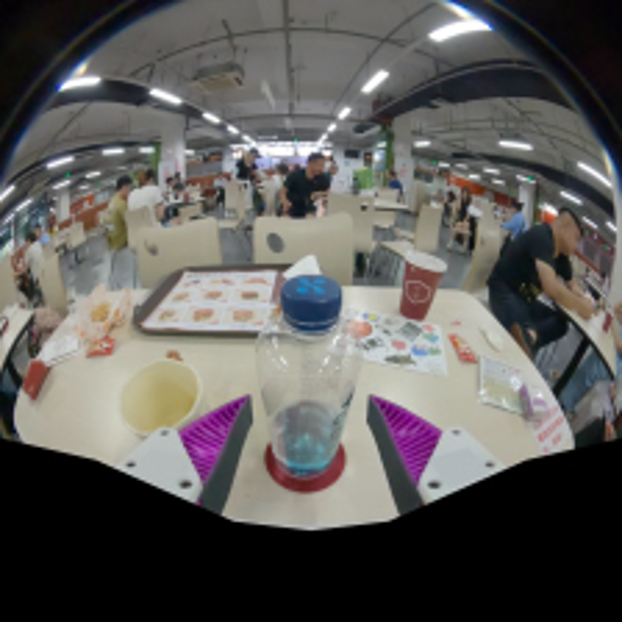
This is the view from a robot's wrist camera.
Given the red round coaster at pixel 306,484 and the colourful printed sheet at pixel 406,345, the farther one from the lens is the colourful printed sheet.
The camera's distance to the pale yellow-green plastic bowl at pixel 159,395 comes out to twenty-one centimetres.
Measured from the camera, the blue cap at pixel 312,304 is ten centimetres away.
